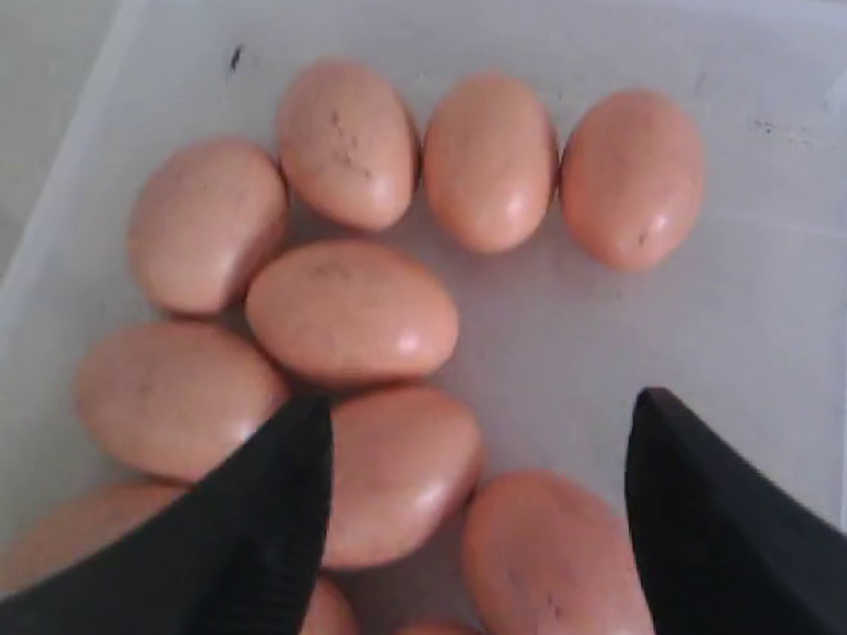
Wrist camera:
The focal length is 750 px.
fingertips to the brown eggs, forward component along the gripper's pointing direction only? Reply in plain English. That'd be 7.6 centimetres.
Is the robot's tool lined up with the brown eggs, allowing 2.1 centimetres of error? No
